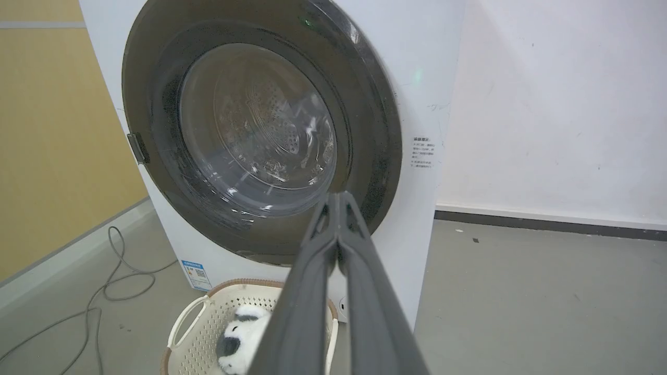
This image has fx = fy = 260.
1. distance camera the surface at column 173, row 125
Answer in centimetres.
Looks like 47cm.
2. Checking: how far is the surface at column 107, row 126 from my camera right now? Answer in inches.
Estimated at 37in.
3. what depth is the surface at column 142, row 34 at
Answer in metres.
It's about 0.37m away.
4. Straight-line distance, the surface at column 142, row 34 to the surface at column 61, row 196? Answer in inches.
About 33in, straight-line.
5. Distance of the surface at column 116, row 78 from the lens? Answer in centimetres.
The camera is 45cm from the surface at column 116, row 78.
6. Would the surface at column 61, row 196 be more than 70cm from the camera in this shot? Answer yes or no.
yes
